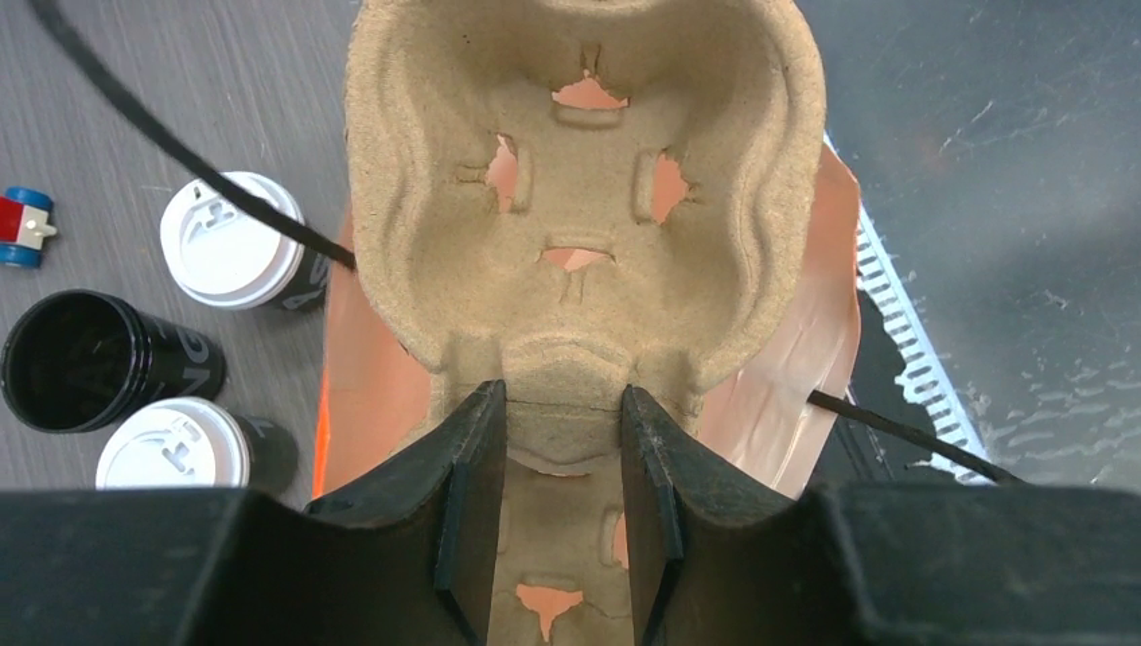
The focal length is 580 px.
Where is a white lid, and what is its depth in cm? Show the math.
Location: (176, 447)
Edge pixels: (108, 443), (246, 441)
Apparent span = √((246 - 108)² + (443 - 441)²) = 138 px
True span ≈ 7.9 cm
Depth = focal length × true span / apparent span = 580 × 7.9 / 138 = 33.2 cm
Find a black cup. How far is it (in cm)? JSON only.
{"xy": [97, 360], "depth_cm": 40.5}
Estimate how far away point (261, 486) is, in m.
0.415
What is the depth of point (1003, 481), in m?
0.399
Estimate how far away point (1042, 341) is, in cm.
41.1
